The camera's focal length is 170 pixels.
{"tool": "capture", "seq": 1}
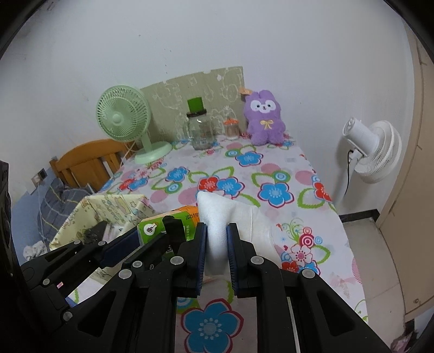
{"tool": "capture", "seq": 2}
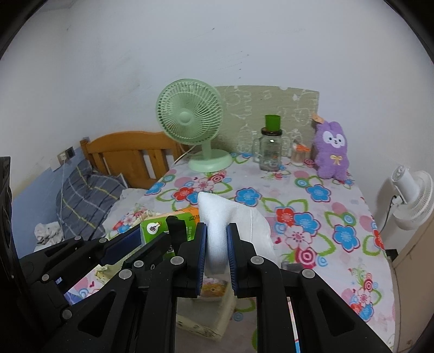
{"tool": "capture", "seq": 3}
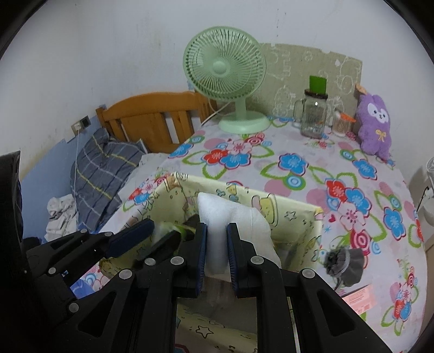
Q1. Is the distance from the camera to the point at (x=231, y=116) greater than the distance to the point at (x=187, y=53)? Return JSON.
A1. {"estimate": true}

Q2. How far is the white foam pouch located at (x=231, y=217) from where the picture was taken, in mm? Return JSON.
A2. {"estimate_mm": 138}

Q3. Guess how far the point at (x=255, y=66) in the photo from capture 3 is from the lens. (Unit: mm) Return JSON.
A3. {"estimate_mm": 318}

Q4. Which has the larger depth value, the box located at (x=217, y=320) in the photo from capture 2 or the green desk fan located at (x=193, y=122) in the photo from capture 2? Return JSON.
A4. {"estimate": "green desk fan"}

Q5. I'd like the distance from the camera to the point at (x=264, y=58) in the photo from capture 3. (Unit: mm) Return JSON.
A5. {"estimate_mm": 301}

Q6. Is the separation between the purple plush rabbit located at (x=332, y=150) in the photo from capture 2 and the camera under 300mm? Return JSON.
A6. {"estimate": false}

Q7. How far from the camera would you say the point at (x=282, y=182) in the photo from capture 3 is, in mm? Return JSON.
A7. {"estimate_mm": 320}

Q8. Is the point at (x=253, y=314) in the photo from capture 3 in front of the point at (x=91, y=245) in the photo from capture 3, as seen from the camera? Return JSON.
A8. {"estimate": false}

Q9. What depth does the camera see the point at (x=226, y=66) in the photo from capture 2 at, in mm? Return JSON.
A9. {"estimate_mm": 521}

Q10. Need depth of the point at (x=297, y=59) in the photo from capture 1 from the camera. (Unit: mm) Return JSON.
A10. {"estimate_mm": 456}

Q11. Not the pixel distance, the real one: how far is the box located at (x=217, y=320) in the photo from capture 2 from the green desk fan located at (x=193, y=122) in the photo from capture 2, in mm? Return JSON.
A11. {"estimate_mm": 462}

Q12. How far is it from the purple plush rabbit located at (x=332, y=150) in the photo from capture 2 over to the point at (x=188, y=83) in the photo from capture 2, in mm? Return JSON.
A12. {"estimate_mm": 502}

